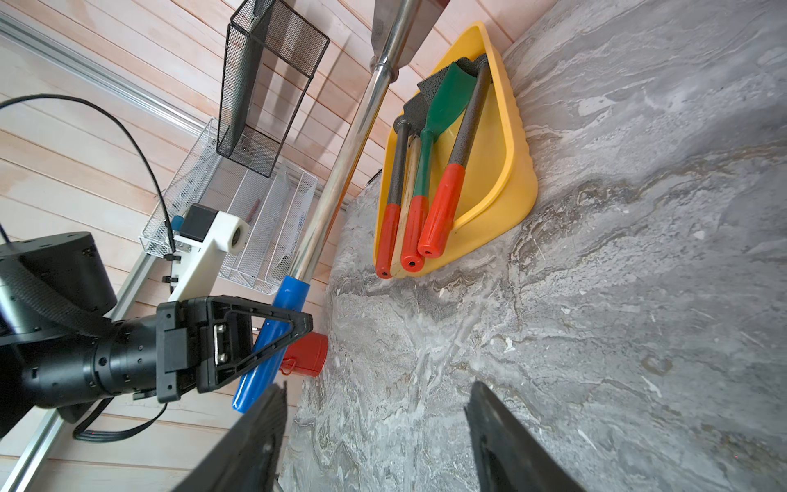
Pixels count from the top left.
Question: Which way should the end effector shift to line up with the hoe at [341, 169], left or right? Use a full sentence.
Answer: In this image, the hoe at [341, 169] sits on the gripper's left.

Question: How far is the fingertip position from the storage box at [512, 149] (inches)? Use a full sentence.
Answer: The storage box at [512, 149] is located 9.9 in from the end effector's fingertips.

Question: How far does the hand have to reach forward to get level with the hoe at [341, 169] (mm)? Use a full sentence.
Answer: The approach depth from the fingertips to the hoe at [341, 169] is about 205 mm.

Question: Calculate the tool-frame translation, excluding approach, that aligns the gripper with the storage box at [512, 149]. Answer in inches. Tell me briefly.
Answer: Shift 5.0 in right and 1.8 in up.

